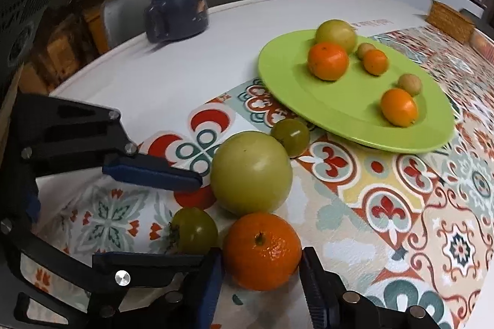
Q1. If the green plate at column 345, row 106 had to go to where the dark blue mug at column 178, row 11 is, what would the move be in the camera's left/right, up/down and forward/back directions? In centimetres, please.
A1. left by 19.0, up by 17.4, forward by 4.5

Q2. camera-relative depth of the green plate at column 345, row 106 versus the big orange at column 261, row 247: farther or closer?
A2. farther

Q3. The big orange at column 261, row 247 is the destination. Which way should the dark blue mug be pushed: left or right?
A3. right

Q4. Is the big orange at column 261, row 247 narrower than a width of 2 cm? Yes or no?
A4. No

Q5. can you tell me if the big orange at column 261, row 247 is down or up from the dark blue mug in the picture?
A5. down

